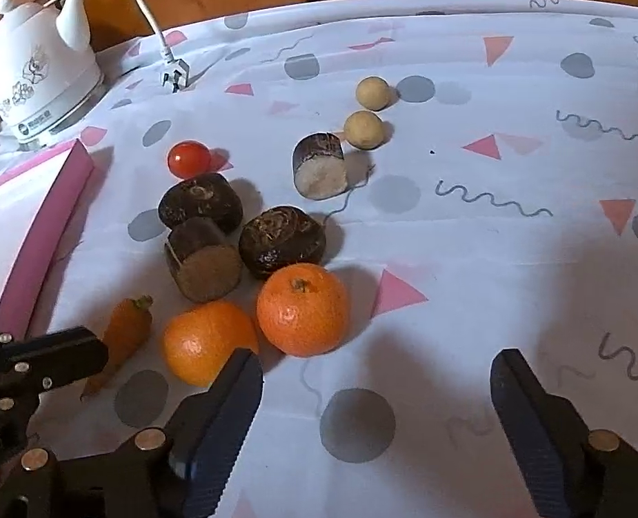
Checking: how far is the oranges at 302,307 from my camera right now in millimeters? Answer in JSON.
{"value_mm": 165}
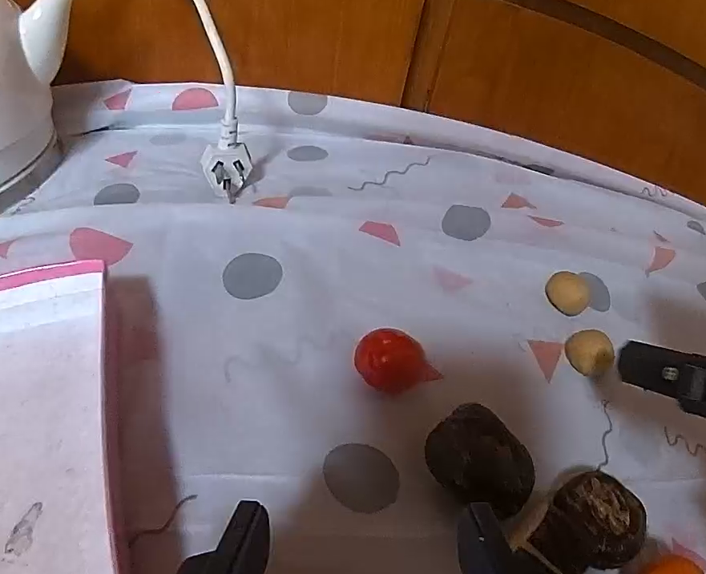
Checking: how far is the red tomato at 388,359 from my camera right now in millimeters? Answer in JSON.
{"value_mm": 200}
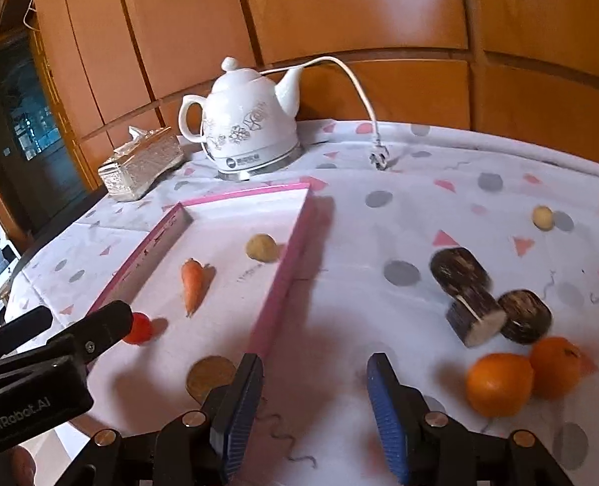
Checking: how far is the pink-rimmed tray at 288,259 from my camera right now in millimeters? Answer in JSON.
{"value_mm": 247}
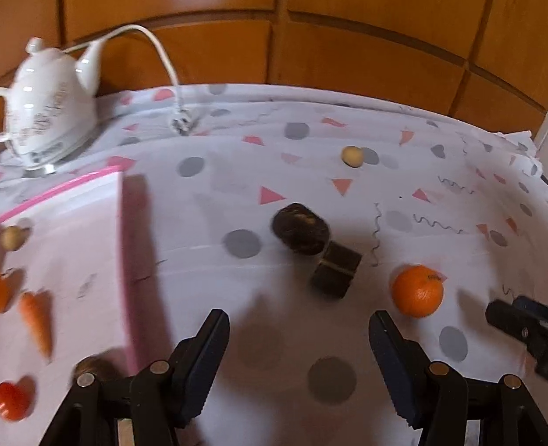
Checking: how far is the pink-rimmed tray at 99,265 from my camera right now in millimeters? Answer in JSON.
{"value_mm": 183}
